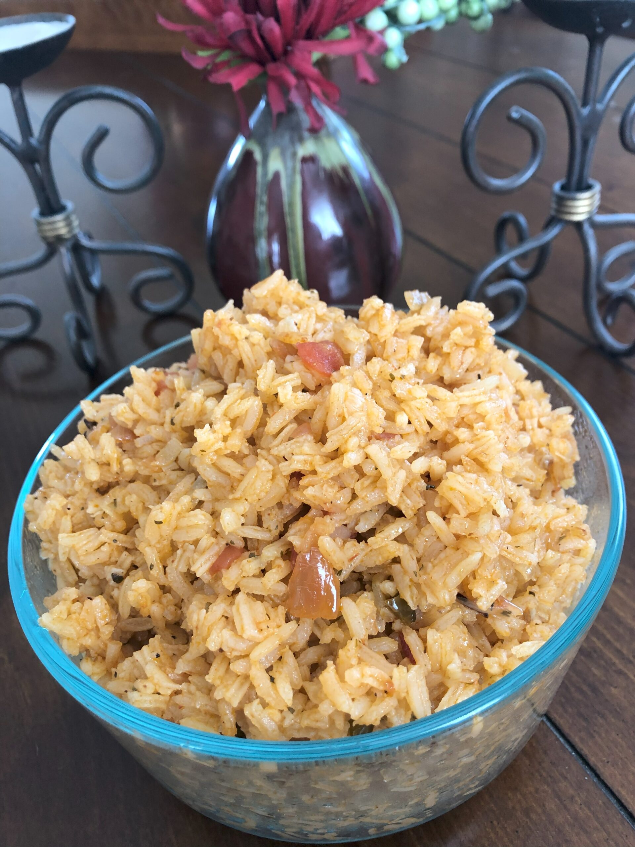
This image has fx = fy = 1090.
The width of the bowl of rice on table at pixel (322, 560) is 15.8 centimeters.
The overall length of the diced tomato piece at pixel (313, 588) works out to 1.8 centimeters.
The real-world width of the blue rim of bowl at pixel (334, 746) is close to 13.3 centimeters.
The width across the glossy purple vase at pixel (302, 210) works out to 8.1 centimeters.
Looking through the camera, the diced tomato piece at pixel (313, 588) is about 26.8 centimeters away.
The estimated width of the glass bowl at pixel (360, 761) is 12.7 centimeters.
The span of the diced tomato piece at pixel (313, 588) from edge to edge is 1.2 centimeters.
